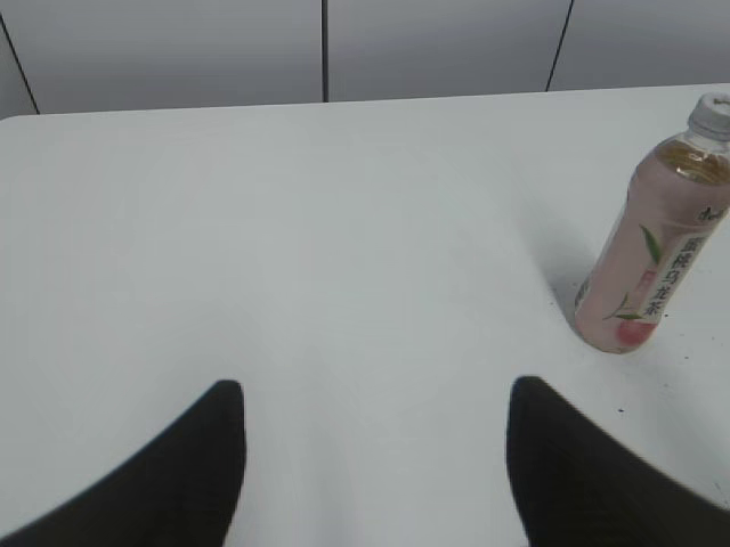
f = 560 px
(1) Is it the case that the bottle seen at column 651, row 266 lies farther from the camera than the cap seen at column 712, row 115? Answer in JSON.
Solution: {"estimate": true}
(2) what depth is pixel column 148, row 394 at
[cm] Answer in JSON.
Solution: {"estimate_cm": 41.5}
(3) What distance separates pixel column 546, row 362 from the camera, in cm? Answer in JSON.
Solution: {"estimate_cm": 45.0}
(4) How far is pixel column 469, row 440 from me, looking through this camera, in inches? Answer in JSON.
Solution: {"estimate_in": 15.7}
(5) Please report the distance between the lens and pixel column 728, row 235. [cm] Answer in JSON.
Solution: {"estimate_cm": 57.5}
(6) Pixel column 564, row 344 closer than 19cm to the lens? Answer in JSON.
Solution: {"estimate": false}
